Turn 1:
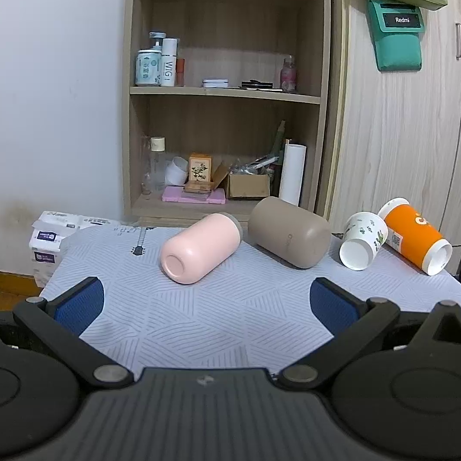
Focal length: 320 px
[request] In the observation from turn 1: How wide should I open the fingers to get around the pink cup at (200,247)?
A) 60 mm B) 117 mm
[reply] A
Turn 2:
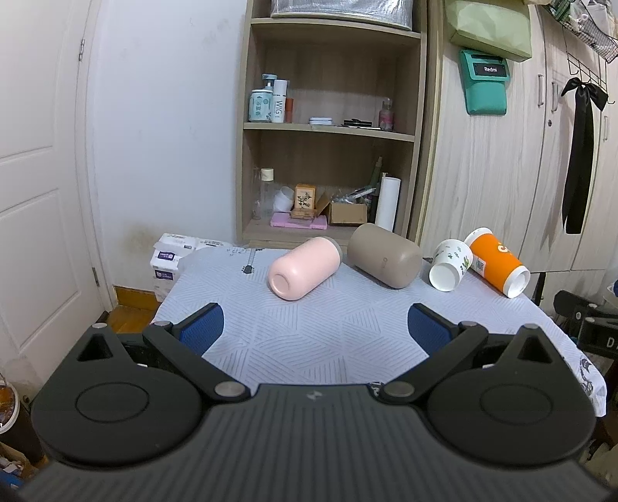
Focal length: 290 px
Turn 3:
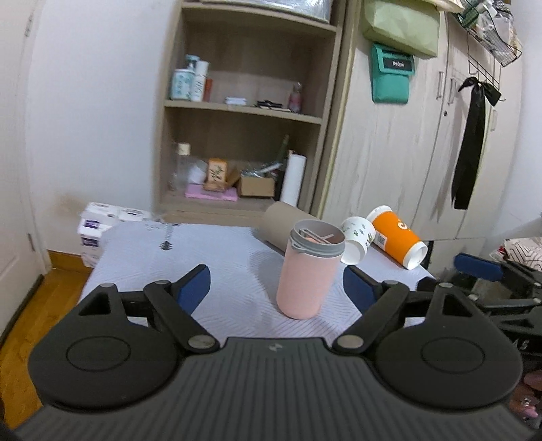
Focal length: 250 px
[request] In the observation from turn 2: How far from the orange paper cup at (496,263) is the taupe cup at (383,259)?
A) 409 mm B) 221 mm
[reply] B
